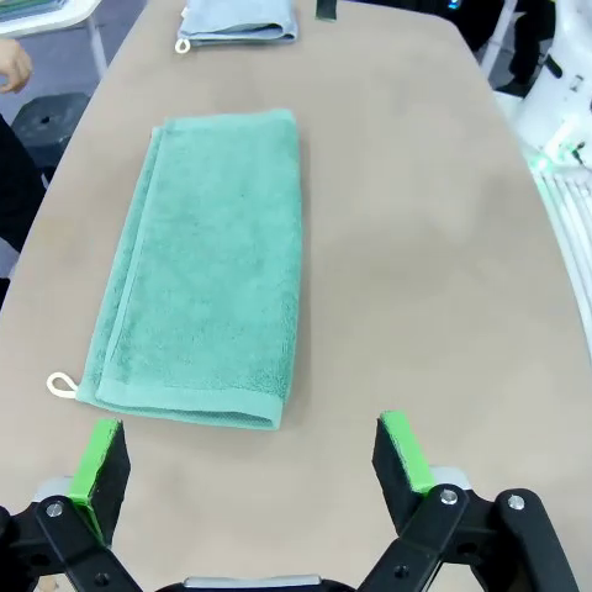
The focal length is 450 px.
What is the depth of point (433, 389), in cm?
36.0
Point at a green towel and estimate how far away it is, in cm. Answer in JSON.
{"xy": [193, 344], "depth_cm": 37.2}
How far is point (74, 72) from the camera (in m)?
2.089
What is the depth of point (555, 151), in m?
0.674
